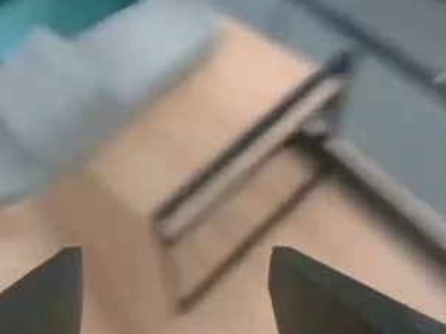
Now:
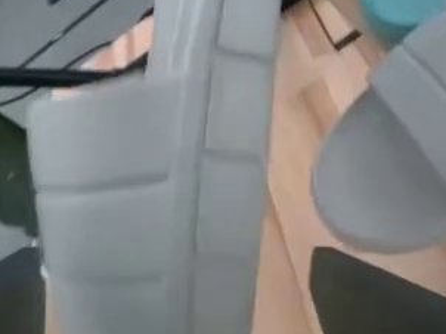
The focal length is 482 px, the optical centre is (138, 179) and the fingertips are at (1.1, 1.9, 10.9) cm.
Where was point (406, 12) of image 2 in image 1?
[2, 52]
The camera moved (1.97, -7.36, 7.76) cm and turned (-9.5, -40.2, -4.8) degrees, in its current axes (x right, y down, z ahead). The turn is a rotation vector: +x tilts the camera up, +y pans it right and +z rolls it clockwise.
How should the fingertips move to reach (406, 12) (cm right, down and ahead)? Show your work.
In image 1: (2, 52)
Lens distortion: small
Corrected for the turn = (2, 52) rotated by (9.5, 40.2, 4.8) degrees = (378, -50)
Parallax in y = -50 - 12 = -62 px
Pixels from centre = -50 - 179 = -229 px
Depth = (focal length * move down - pixels from centre * move ahead) / parallax = (482 * (-7.36) - (-229) * 7.76) / (-62) = (-3547.52 - (-1777.04)) / (-62) = -1770.48 / (-62) = 28.6 cm
Right of the camera: about 16.1 cm
Down from the camera: about -10.0 cm
From the fingertips = (right, down, depth) - fingertips = (16.1, -10.0, 28.6) - (1.1, 1.9, 10.9) = (15.0, -11.9, 17.7) cm
Between the fingers? no
